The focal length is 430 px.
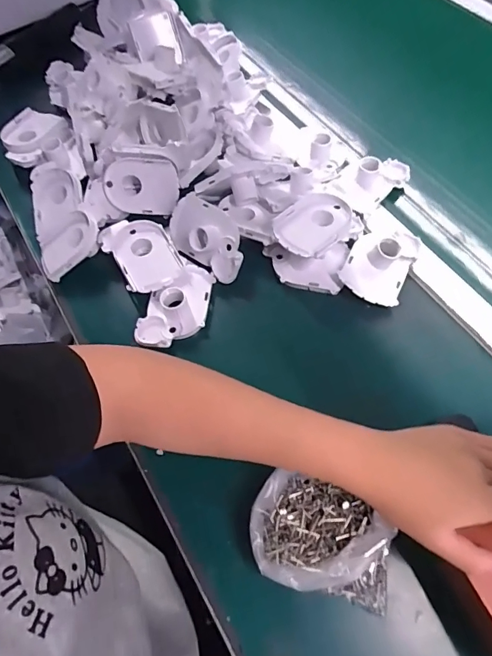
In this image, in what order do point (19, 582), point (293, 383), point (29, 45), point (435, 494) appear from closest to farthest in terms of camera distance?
point (19, 582)
point (435, 494)
point (293, 383)
point (29, 45)

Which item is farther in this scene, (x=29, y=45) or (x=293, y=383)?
(x=29, y=45)

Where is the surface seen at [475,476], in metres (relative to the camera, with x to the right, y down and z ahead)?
(0.148, 0.095, 0.279)

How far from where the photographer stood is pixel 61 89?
619 mm

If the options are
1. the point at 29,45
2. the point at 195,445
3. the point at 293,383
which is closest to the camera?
the point at 195,445

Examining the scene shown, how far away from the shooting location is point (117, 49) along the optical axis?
0.611 metres

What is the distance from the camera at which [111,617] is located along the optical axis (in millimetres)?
291

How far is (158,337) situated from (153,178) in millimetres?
203

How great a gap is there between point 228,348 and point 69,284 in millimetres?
201

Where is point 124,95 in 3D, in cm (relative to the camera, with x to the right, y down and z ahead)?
(-15.3, -29.3, 54.5)

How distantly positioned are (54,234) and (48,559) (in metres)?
0.368

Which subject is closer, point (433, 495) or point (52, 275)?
point (433, 495)

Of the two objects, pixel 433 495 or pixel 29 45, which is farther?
pixel 29 45

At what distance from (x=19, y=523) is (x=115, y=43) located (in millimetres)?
636

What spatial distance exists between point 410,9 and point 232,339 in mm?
927

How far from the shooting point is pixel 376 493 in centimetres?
29.5

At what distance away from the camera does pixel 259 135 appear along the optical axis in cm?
53.8

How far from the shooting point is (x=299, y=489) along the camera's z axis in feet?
1.176

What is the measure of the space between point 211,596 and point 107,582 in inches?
3.59

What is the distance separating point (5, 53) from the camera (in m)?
0.621

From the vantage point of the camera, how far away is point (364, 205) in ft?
1.723

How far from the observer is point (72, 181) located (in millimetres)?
526

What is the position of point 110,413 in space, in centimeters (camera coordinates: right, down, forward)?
(-10.1, 6.4, 32.3)
